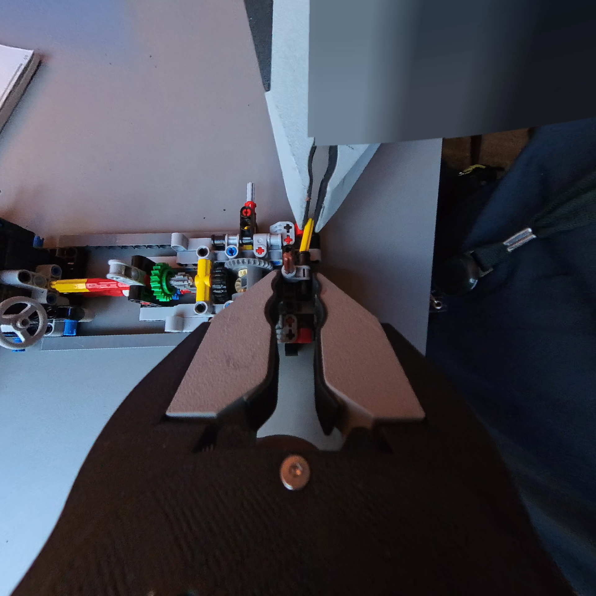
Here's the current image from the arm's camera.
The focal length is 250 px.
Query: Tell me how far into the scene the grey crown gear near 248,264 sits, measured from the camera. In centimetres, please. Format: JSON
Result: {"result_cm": 14.0}
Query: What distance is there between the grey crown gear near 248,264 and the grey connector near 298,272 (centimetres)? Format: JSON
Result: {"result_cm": 3.0}
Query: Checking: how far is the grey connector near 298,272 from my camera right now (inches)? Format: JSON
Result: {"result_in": 5.2}
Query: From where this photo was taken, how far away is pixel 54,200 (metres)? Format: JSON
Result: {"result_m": 0.173}
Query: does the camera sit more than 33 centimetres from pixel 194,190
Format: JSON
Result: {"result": false}
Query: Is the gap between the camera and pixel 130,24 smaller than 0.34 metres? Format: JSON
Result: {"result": true}
